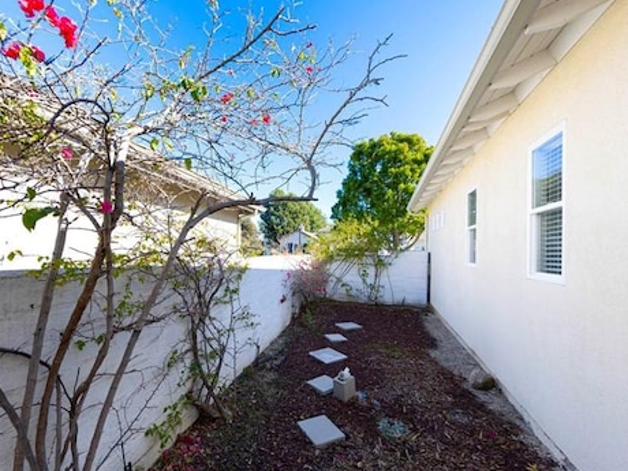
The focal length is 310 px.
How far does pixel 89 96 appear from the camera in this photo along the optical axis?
1867 millimetres

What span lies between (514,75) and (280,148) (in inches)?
106

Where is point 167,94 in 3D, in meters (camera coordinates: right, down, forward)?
(-1.03, -0.98, 2.07)

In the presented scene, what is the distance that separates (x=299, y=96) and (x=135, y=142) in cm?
149

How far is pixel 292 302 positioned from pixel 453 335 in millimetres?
3821

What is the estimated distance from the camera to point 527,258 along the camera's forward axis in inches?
165

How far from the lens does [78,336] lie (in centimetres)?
193

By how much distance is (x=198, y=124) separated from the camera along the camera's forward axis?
2297 mm

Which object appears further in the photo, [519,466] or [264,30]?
[519,466]

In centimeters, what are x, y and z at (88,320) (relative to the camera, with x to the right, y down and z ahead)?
(-163, 61, 201)

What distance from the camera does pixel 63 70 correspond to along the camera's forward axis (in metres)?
1.71

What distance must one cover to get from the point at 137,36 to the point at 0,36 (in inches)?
33.5

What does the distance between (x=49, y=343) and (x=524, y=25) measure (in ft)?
12.8

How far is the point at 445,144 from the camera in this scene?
5181 millimetres

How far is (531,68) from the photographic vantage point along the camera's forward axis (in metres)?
3.72

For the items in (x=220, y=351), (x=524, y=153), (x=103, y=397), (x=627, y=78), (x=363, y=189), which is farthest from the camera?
(x=363, y=189)

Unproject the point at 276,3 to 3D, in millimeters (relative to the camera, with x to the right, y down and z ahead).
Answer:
(-299, -1703, 2324)

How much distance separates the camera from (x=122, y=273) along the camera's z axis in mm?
2277

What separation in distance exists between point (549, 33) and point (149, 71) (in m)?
3.61

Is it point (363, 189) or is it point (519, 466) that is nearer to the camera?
point (519, 466)

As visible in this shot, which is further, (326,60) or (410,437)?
(410,437)

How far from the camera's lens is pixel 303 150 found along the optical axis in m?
2.87

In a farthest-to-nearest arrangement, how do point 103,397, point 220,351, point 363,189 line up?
point 363,189 > point 220,351 > point 103,397
